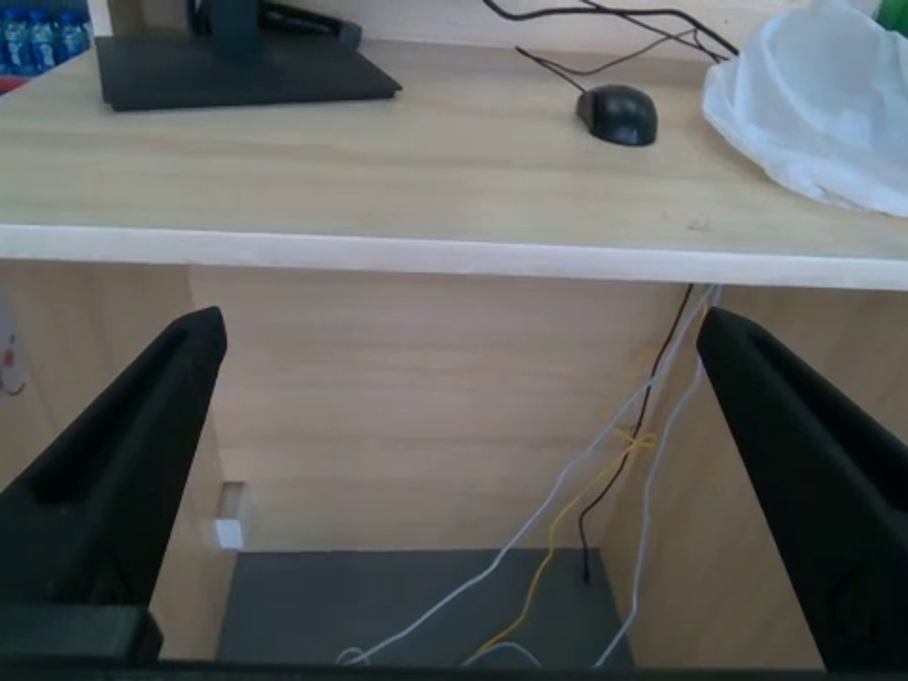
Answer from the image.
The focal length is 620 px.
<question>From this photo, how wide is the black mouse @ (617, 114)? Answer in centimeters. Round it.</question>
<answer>About 6 centimeters</answer>
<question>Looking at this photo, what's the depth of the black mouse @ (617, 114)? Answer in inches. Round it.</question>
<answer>About 18 inches</answer>
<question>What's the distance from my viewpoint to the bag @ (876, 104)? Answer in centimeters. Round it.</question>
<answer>About 36 centimeters</answer>
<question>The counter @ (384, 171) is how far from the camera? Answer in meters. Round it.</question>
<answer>About 0.38 meters</answer>
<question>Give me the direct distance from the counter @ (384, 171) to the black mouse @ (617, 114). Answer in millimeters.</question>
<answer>About 198 millimeters</answer>
